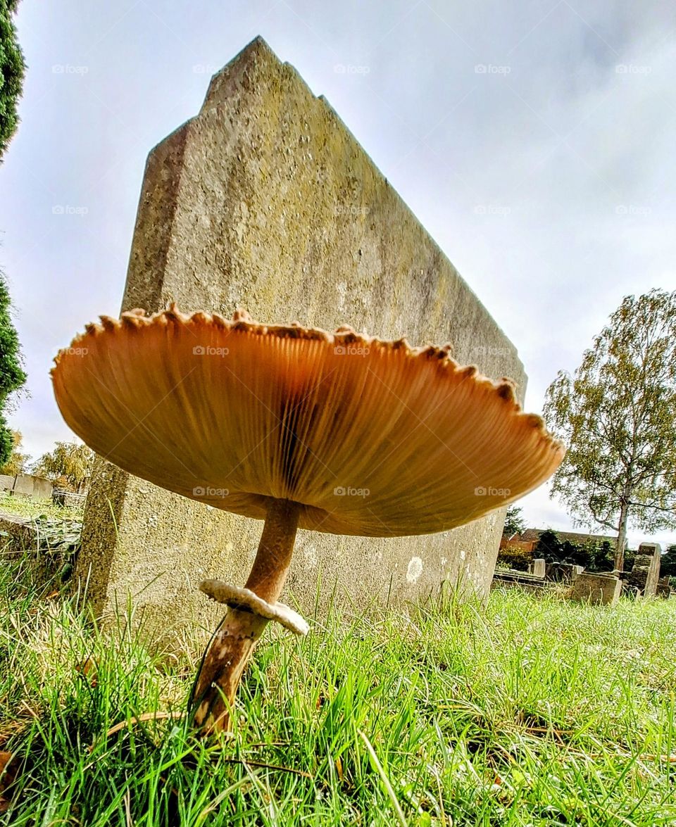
Comparing the spot at pixel <378, 431> with the mushroom stem, the object at greater depth is the mushroom stem.
The orange brown cap at pixel <301, 423> is at a depth of 0.166 m.
The distance between the lens and the spot at pixel <507, 419> is 0.154 m.
The spot at pixel <188, 353> sits 0.148 m from the camera.
Relative to the camera, the spot at pixel <339, 455> sits at a depth of 0.170 m.
The orange brown cap at pixel <301, 423> lies at a distance from the mushroom stem at pixel <245, 620> of about 0.081 m.
